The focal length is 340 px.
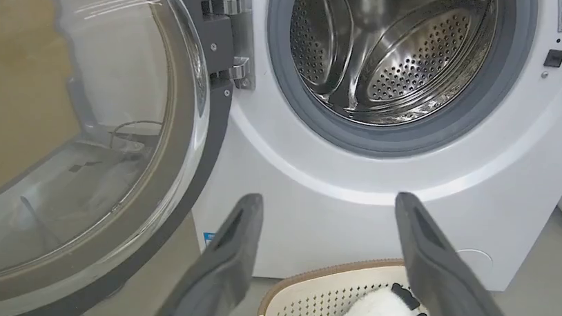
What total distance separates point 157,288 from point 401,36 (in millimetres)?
752

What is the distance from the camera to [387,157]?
509 millimetres

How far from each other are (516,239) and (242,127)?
0.501 m

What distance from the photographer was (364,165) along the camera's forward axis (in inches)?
20.40

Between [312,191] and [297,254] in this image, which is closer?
[312,191]

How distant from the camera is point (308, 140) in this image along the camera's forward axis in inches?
20.21

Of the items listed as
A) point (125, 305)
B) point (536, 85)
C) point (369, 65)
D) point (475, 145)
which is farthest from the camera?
point (369, 65)

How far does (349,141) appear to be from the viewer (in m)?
0.507

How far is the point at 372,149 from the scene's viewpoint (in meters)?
0.506

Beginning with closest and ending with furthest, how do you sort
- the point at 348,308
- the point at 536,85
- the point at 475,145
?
1. the point at 536,85
2. the point at 475,145
3. the point at 348,308

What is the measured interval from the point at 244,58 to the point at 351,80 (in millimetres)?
442

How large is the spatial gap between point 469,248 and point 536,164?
19.0cm

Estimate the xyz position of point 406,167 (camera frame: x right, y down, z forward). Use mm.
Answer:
(195, 14, 509)

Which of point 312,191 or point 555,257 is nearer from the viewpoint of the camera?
point 312,191

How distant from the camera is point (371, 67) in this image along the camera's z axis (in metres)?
0.810

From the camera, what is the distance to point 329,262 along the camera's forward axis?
2.011 ft

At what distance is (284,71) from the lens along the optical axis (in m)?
0.468

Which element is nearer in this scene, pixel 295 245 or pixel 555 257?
pixel 295 245

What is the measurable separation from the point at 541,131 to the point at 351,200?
0.300 meters

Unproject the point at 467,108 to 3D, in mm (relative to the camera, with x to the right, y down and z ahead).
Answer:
(264, -72, 454)

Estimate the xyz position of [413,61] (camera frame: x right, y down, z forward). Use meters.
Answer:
(0.311, -0.230, 0.774)

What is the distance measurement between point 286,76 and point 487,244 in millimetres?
448

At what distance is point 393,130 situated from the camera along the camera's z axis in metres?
0.512
